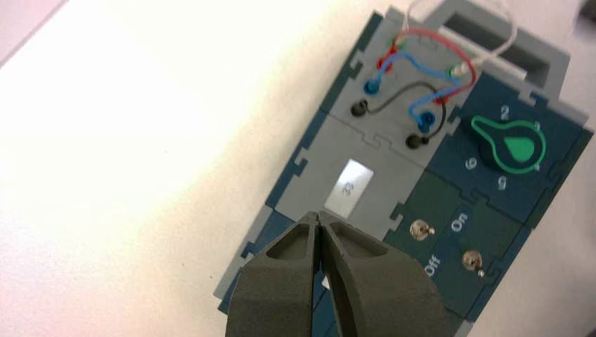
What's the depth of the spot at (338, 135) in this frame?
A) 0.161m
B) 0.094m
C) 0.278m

C

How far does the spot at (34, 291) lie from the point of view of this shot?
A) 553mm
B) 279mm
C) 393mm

C

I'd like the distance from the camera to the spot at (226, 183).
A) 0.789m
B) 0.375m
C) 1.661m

B

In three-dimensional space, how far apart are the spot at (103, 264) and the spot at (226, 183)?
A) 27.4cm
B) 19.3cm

B

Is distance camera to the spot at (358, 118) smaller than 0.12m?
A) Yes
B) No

B

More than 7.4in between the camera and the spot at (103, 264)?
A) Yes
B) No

A

